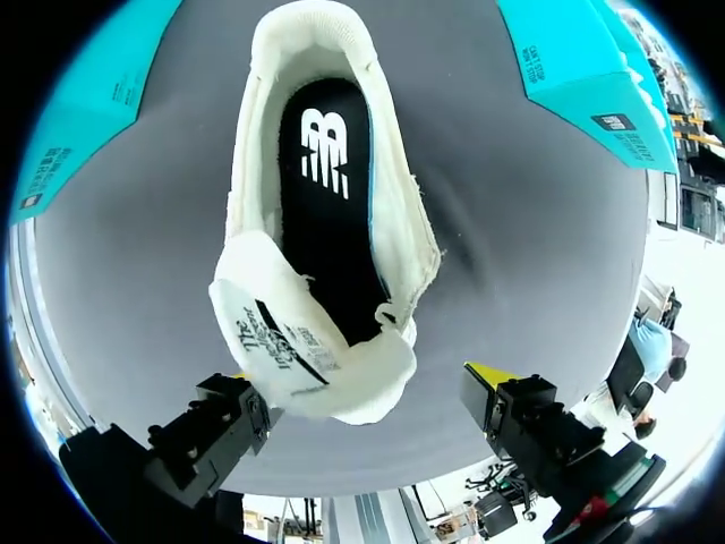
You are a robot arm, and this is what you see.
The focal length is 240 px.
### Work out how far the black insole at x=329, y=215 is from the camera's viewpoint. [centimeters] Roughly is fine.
roughly 14 cm

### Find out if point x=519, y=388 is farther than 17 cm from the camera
nope

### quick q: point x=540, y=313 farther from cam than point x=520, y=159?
yep

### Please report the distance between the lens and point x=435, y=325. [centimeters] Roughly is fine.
roughly 23 cm

